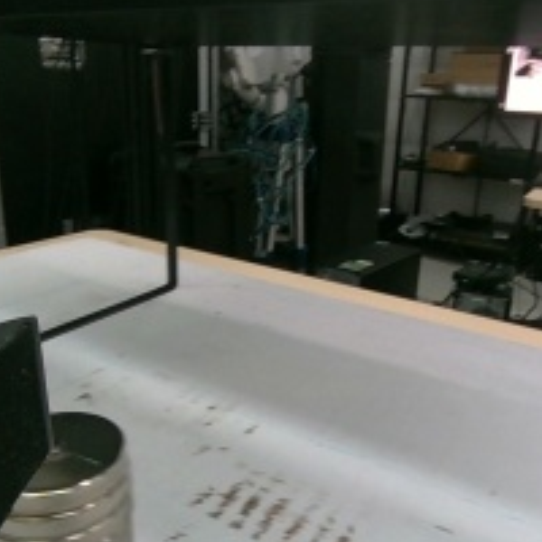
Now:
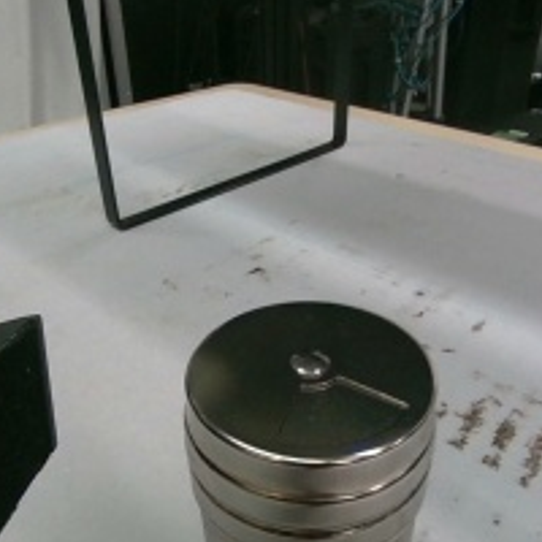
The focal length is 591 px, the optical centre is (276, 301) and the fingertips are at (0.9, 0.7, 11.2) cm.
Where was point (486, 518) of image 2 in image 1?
out of view
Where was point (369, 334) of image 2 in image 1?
[89, 428]
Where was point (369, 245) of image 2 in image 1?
[181, 371]
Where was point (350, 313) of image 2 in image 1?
[90, 418]
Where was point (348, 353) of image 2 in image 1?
[75, 439]
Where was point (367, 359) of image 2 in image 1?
[84, 441]
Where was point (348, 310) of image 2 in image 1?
[90, 417]
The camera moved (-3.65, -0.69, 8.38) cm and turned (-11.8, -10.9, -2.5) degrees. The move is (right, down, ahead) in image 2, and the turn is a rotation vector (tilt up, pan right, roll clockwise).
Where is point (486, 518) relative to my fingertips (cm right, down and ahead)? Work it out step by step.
Match in image 1: out of view, so can't triangulate
Depth ≈ 16.3 cm
Right of the camera = (x - centre x) · depth / focal length = (486 - 276) · 16.3 / 591 = 5.8 cm
Down from the camera = (y - centre y) · depth / focal length = (518 - 301) · 16.3 / 591 = 6.0 cm
Offset = (right, down, depth) - fingertips = (5.8, 6.0, 16.3) - (0.9, 0.7, 11.2) = (4.9, 5.3, 5.1) cm
Between the fingers? no
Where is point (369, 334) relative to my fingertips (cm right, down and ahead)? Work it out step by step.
Match in image 1: (89, 428)
Lens distortion: small
Corrected for the turn = (89, 428) rotated by (11.8, 10.9, 2.5) degrees = (207, 296)
Parallax in x = 207 - 369 = -162 px
Pixels from centre = 207 - 276 = -69 px
Depth = (focal length · move right - pixels from centre · move ahead) / parallax = (591 · (-3.65) - (-69) · 8.38) / (-162) = (-2157.15 - (-578.22)) / (-162) = -1578.93 / (-162) = 9.7 cm
Right of the camera = (x - centre x) · depth / focal length = (369 - 276) · 9.7 / 591 = 1.5 cm
Down from the camera = (y - centre y) · depth / focal length = (334 - 301) · 9.7 / 591 = 0.5 cm
Offset = (right, down, depth) - fingertips = (1.5, 0.5, 9.7) - (0.9, 0.7, 11.2) = (0.6, -0.2, -1.5) cm
Between the fingers? yes
